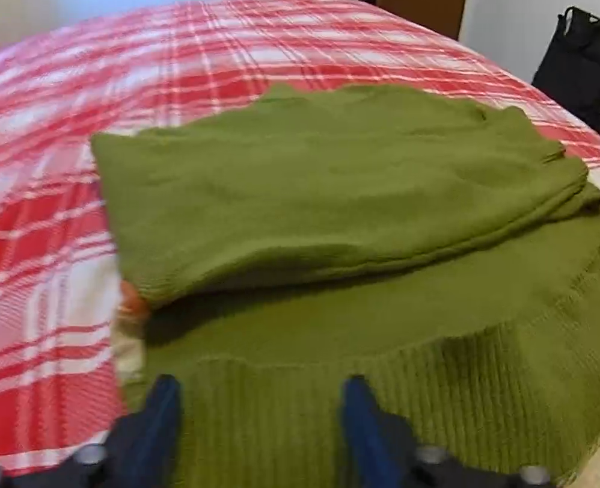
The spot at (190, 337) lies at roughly 0.144 meters from the camera.
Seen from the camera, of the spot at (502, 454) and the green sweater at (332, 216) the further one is the green sweater at (332, 216).
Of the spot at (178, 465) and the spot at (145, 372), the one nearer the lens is the spot at (178, 465).
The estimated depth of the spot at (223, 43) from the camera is 0.501 meters.
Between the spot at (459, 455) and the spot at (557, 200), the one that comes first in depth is the spot at (459, 455).
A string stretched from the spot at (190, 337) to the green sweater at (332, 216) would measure 0.102 meters.
